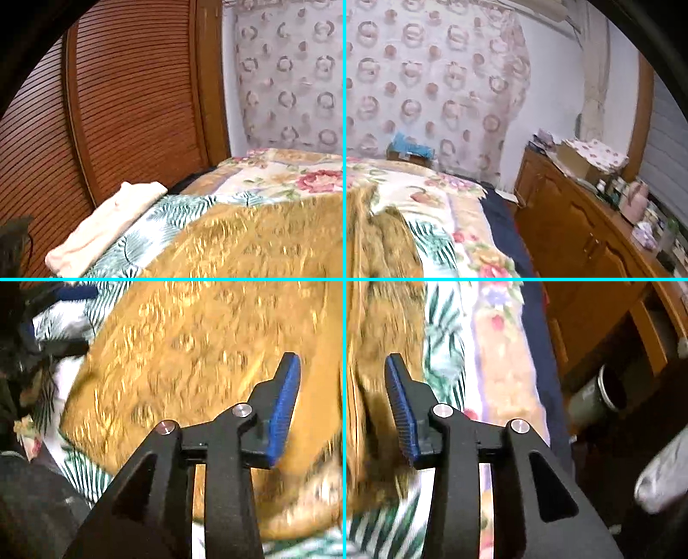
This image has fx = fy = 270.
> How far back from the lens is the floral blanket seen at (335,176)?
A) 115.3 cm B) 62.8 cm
A) 115.3 cm
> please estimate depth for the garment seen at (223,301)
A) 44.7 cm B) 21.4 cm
B) 21.4 cm
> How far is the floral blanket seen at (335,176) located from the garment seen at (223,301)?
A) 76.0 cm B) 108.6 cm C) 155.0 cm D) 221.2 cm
B) 108.6 cm
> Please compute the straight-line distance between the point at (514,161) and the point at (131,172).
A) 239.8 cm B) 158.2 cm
A) 239.8 cm
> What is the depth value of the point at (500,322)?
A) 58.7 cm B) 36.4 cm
A) 58.7 cm
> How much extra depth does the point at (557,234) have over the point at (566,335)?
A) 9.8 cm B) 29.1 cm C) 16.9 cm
C) 16.9 cm
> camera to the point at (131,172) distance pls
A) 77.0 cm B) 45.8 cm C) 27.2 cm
A) 77.0 cm
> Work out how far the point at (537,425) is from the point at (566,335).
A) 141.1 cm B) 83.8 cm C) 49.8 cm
B) 83.8 cm
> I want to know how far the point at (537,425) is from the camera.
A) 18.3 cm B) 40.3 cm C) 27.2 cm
B) 40.3 cm
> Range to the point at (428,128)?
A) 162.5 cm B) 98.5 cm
A) 162.5 cm
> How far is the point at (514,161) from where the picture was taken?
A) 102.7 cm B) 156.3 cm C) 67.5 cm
B) 156.3 cm
